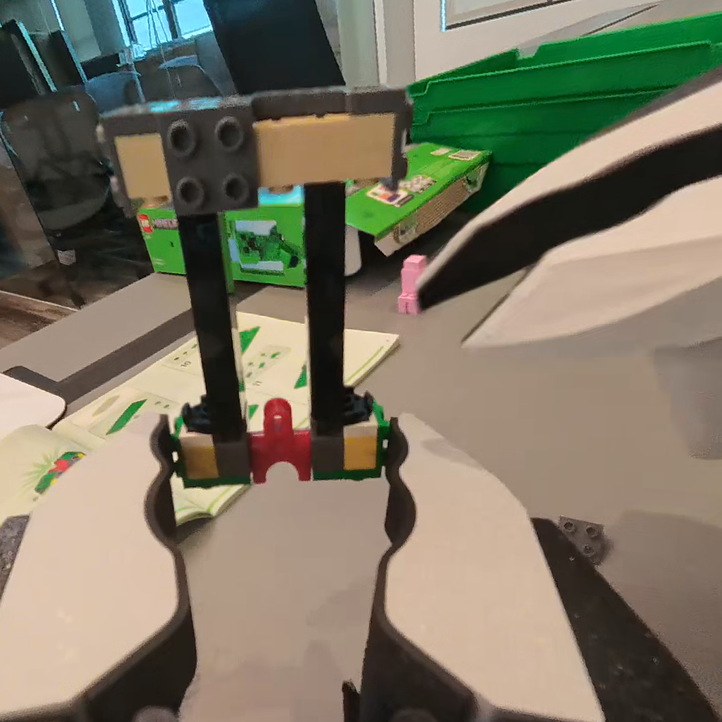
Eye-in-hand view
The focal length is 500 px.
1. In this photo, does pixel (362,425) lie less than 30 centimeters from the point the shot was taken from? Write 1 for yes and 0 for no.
1
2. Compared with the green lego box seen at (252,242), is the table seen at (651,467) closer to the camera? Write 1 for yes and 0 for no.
1
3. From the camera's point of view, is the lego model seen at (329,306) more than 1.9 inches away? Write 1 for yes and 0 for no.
1
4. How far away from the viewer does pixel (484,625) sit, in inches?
2.7
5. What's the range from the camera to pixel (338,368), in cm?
11.4
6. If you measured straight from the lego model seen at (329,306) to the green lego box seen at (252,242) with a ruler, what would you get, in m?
0.426
